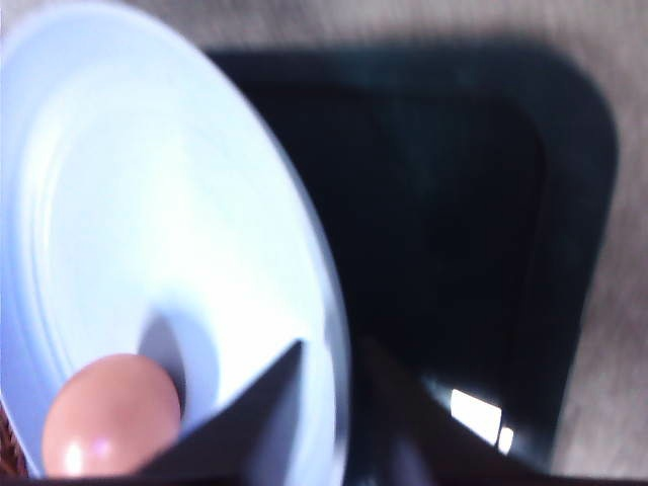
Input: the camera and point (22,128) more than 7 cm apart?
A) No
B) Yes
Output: B) Yes
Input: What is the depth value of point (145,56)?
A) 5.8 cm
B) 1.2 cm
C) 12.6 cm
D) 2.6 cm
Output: C) 12.6 cm
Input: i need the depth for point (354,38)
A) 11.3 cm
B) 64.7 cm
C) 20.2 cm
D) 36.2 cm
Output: A) 11.3 cm
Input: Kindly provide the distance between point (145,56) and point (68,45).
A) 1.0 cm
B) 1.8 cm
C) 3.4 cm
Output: C) 3.4 cm
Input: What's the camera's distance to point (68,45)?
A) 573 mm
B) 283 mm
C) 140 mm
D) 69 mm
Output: C) 140 mm
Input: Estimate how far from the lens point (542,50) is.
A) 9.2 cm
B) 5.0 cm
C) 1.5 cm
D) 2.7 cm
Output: A) 9.2 cm
